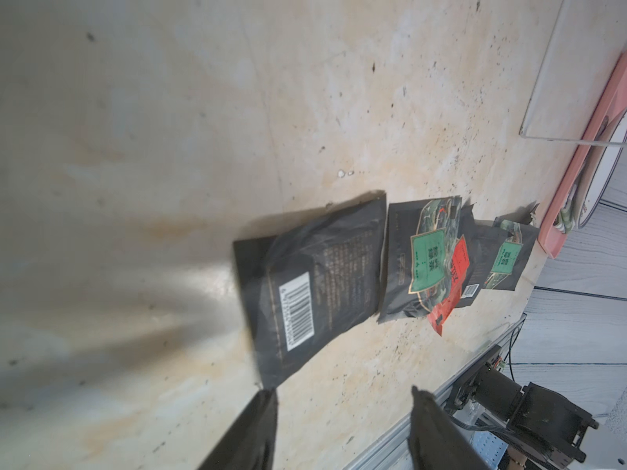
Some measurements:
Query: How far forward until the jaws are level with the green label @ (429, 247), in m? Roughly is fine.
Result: 0.10 m
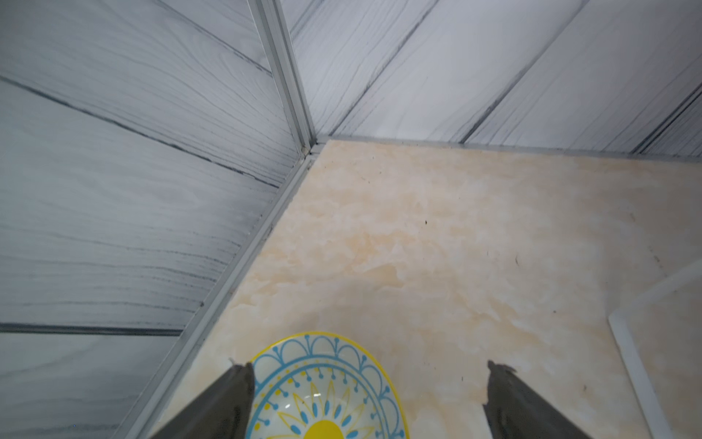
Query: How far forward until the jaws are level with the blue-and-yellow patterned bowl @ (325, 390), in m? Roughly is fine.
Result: 0.05 m
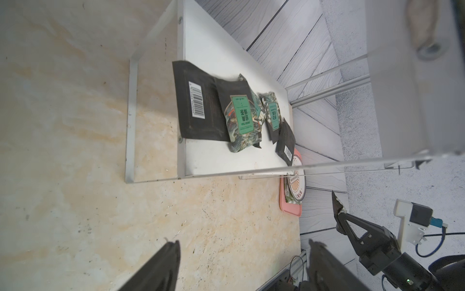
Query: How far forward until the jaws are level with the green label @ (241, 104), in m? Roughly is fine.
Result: 0.17 m
